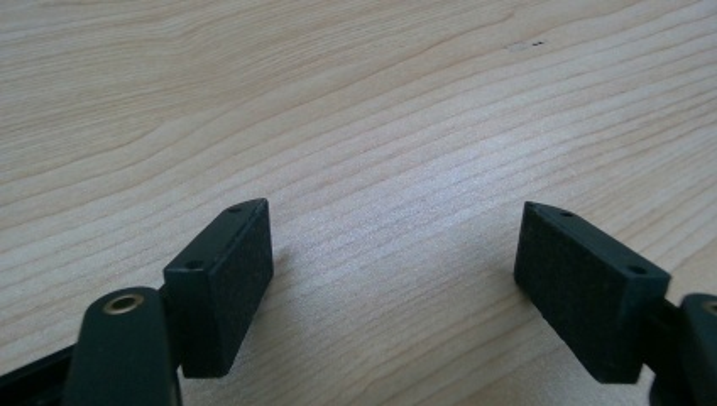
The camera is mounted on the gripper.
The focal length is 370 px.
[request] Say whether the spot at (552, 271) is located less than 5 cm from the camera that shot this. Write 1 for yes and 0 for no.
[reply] 0
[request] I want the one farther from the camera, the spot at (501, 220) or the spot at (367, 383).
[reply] The spot at (501, 220)
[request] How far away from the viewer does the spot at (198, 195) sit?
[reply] About 12.3 cm
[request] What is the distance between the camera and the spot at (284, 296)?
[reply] About 10.8 cm
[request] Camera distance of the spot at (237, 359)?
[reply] About 10.0 cm
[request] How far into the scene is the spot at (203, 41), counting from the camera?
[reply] About 15.7 cm
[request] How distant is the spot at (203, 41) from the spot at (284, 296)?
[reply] About 11.8 cm
